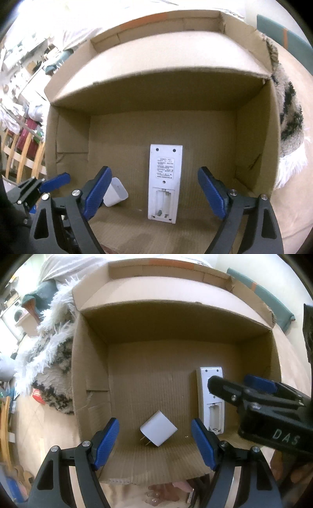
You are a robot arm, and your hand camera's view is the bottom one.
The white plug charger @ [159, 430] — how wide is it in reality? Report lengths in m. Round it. 0.04 m
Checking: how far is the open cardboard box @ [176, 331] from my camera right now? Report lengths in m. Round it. 0.17 m
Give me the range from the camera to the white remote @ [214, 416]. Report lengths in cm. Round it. 18 cm
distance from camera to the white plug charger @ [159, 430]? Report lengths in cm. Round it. 17 cm
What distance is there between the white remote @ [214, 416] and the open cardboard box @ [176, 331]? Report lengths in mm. 151 mm
